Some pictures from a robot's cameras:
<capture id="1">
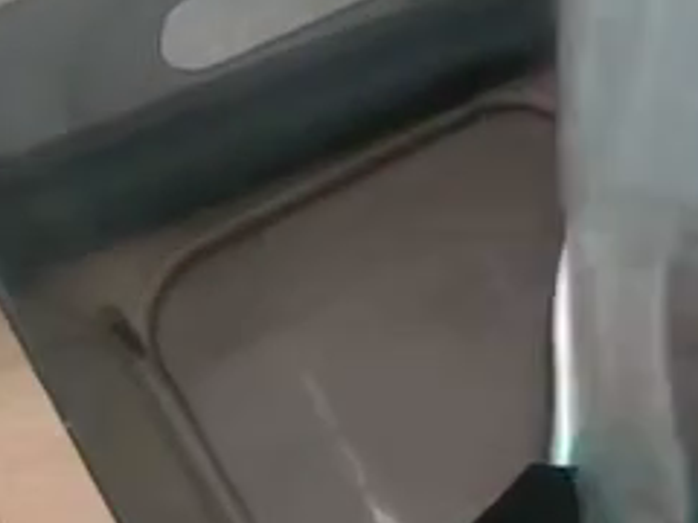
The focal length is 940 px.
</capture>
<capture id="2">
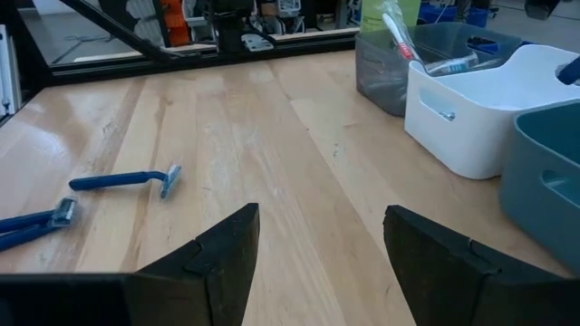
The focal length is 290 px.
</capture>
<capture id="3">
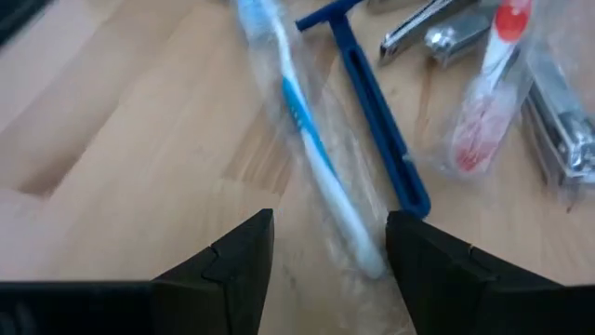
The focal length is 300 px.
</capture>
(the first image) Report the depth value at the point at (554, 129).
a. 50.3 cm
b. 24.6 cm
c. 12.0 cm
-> b
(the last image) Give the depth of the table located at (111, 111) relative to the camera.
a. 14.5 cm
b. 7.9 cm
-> a
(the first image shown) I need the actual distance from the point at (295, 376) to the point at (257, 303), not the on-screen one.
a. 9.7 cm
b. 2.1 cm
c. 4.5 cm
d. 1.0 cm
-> b
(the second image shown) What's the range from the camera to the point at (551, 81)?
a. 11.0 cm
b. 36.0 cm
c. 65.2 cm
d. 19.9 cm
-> b
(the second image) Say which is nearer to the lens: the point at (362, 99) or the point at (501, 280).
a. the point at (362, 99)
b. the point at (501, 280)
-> b
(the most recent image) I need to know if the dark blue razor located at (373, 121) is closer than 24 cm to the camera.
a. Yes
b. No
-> a
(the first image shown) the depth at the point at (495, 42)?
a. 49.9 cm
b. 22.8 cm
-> b
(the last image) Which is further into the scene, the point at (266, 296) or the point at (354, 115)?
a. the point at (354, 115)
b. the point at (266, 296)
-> a
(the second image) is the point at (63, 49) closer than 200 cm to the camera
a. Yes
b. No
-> b
